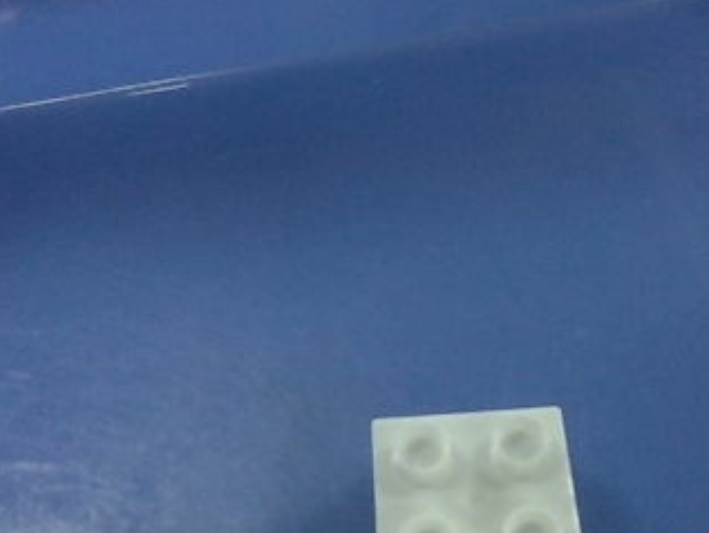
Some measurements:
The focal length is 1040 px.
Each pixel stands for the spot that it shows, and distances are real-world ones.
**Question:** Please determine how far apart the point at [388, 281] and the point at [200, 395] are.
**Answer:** About 44 millimeters.

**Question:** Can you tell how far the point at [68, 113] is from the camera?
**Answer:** About 241 millimeters.

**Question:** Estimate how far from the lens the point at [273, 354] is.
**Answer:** About 201 millimeters.

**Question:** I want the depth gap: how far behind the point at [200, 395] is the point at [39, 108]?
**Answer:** About 45 millimeters.

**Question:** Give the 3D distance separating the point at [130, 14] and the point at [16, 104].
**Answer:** About 34 millimeters.

